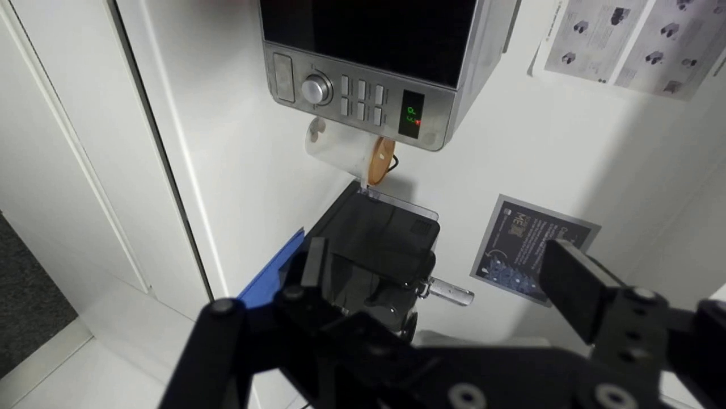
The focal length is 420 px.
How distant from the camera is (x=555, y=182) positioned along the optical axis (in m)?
0.846

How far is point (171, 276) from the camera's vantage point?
0.700 m

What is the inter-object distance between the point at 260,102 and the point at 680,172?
0.721 metres

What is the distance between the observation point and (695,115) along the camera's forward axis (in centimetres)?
67.0

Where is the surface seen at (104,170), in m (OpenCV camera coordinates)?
(-0.366, -0.050, 0.585)

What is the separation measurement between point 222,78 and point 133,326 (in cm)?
80.6

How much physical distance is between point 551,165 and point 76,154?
0.817 metres

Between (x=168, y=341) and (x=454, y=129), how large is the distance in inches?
32.47

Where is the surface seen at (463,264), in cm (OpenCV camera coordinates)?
(25.9, 15.3, 109.2)

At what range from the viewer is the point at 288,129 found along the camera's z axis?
2.000 feet

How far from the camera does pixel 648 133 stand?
2.348 ft

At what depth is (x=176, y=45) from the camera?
392 mm

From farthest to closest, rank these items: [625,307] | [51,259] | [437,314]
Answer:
[437,314]
[51,259]
[625,307]

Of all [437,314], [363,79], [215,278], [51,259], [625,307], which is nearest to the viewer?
[625,307]

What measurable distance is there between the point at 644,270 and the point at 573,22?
1.659 ft

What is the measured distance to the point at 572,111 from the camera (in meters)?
0.750

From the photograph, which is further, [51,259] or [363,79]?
[51,259]

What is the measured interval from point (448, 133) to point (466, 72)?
0.219 ft

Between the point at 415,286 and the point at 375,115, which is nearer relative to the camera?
the point at 375,115

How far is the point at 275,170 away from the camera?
0.616 meters

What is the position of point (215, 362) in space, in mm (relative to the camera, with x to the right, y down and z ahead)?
(-32, 33, 89)

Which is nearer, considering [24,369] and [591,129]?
[591,129]

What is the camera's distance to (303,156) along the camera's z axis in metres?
0.678
